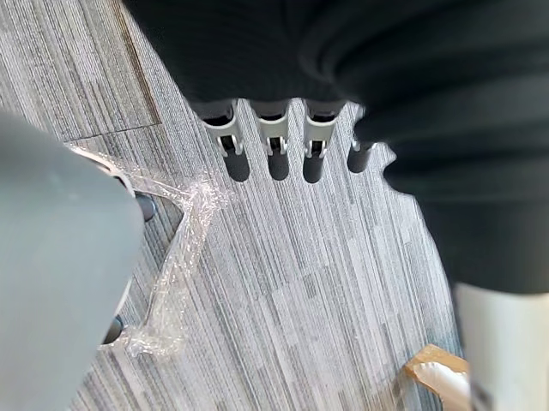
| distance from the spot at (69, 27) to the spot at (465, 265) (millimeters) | 655 |
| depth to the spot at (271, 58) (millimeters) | 71 |
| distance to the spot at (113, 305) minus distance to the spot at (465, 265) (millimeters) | 125 |
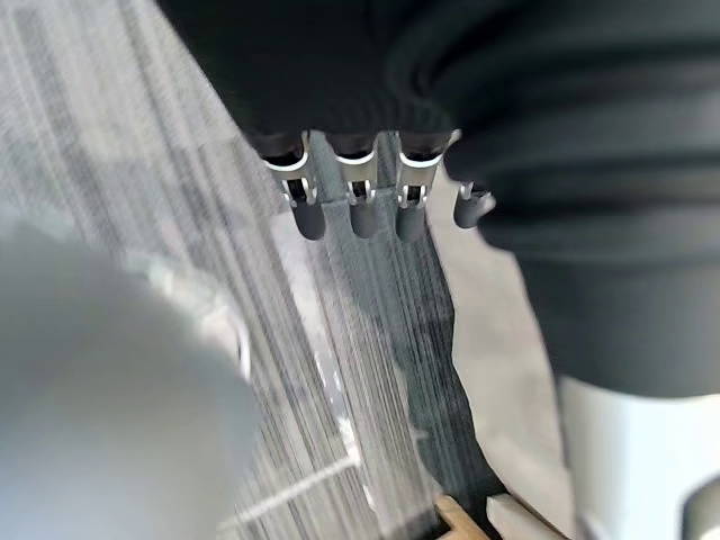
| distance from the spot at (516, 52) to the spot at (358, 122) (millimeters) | 44 |
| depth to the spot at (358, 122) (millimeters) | 84 |
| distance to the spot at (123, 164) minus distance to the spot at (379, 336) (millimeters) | -157 |
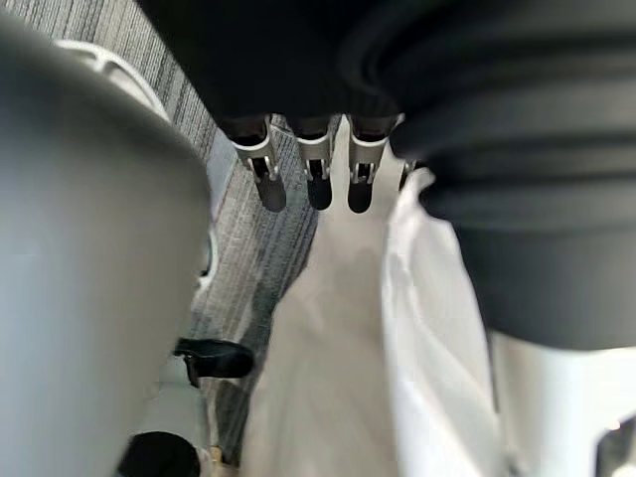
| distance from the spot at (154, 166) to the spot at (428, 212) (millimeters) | 69 |
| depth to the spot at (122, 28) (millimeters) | 427 |
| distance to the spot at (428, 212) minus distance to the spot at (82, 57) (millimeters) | -358 |
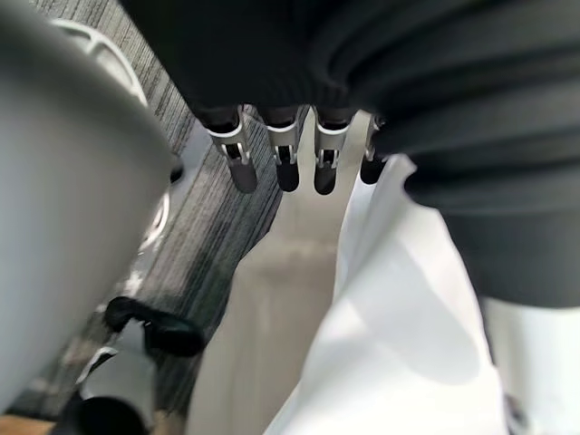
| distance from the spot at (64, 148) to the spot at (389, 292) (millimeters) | 142 |
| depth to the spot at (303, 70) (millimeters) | 67 |
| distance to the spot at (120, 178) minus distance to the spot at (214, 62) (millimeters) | 35 |
